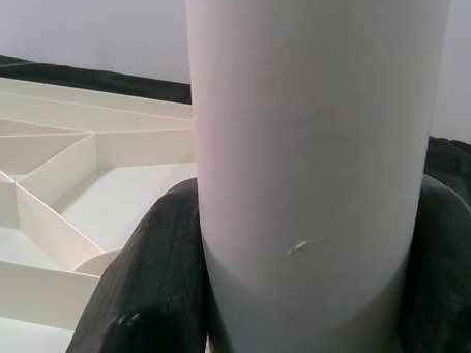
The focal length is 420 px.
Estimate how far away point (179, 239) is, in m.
0.07
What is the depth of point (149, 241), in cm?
6.4
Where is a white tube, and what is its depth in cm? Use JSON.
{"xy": [317, 3], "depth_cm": 5.2}
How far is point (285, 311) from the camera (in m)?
0.06
